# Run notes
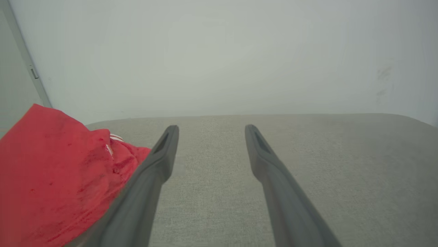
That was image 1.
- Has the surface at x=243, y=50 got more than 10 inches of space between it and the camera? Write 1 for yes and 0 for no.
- 1
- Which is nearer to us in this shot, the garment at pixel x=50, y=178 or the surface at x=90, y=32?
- The garment at pixel x=50, y=178.
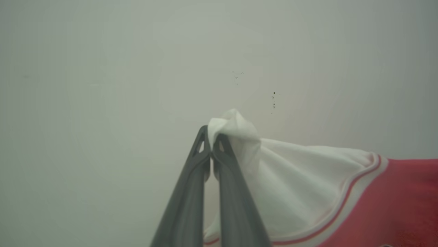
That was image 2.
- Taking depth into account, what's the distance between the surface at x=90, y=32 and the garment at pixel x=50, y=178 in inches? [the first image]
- 21.7 inches.
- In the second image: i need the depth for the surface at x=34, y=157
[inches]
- 13.6 inches.
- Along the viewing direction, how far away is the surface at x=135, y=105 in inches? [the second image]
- 15.1 inches.
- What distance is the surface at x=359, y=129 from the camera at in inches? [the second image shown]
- 15.3 inches.
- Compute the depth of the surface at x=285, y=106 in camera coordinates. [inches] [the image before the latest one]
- 28.1 inches.
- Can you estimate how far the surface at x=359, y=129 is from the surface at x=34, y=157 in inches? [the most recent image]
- 29.1 inches.
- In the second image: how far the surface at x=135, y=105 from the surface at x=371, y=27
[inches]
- 24.6 inches.
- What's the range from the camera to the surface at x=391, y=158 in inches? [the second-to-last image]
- 12.9 inches.
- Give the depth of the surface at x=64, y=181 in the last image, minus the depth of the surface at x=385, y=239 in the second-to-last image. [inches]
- 5.9 inches.
